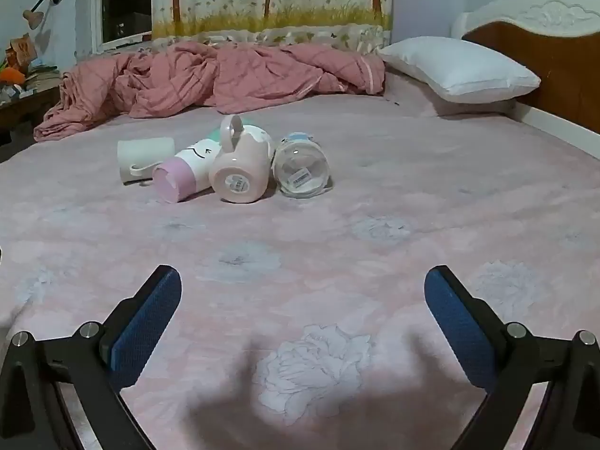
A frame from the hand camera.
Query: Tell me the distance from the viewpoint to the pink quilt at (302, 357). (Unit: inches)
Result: about 6.9 in
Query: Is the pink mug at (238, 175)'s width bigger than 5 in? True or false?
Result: false
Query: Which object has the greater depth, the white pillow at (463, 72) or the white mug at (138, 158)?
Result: the white pillow
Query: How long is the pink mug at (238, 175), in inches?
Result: about 4.6 in
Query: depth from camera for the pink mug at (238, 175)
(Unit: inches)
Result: about 15.2 in
